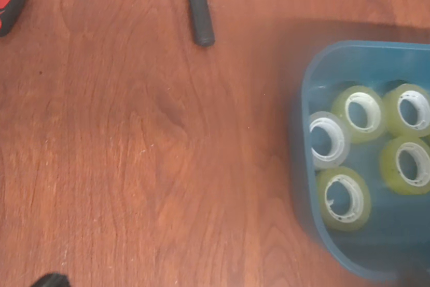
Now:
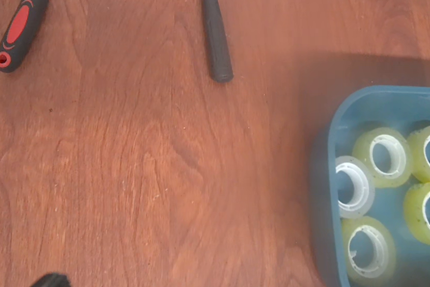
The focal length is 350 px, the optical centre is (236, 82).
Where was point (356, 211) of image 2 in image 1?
[332, 161]
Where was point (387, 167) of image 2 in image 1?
[363, 123]
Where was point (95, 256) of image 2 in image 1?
[84, 206]
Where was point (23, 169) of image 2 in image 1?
[15, 126]
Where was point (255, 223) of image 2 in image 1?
[237, 176]
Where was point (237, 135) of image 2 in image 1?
[219, 95]
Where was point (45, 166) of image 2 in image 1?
[36, 124]
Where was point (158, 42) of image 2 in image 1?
[143, 10]
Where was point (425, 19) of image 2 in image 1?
out of view
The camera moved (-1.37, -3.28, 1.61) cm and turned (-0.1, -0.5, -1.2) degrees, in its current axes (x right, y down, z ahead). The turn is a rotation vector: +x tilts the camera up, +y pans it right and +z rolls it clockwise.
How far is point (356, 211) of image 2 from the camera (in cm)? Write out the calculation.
Same point in image 1: (332, 161)
Lens distortion: small, but non-square pixels can throw off triangulation
Depth by eye ≈ 28.4 cm
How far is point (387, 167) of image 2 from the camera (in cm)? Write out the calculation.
Same point in image 1: (363, 123)
Lens distortion: small, but non-square pixels can throw off triangulation
Depth by eye ≈ 31.0 cm
